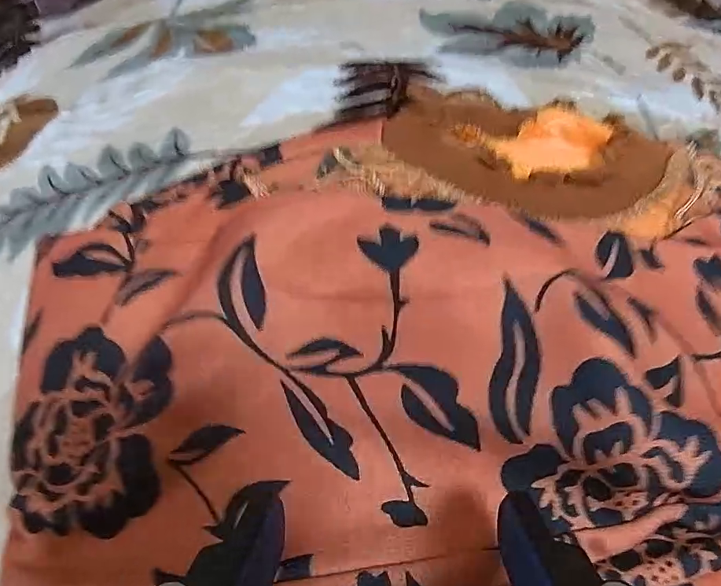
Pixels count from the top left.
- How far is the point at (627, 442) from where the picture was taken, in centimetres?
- About 12.1cm.
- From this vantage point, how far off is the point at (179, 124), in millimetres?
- About 256mm.
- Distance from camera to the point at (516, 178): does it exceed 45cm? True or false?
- False.
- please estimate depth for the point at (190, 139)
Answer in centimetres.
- About 24.7cm.
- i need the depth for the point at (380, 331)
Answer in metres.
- About 0.140m.
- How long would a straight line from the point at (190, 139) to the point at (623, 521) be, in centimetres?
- About 26.5cm.
